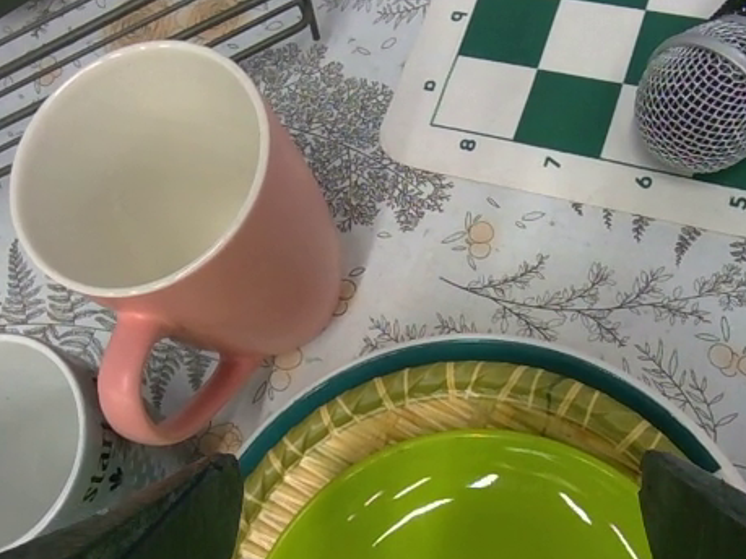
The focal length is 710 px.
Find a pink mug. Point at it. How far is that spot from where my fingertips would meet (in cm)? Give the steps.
Where the fingertips would meet: pixel (438, 470), depth ≈ 14.9 cm
Pink mug: pixel (169, 212), depth ≈ 25.7 cm
Forward = object depth - fingertip depth = 25.7 - 14.9 = 10.8 cm
Right of the fingertips ≈ -9.9 cm
Down from the fingertips ≈ -8.1 cm
Straight-line distance = sqrt(forward^2 + right^2 + down^2) = sqrt(10.8^2 + (-9.9)^2 + (-8.1)^2) = 16.7 cm
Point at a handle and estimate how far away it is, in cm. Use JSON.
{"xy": [135, 333], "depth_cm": 20.3}
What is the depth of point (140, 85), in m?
0.218
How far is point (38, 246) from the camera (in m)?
0.201
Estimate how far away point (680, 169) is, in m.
0.265
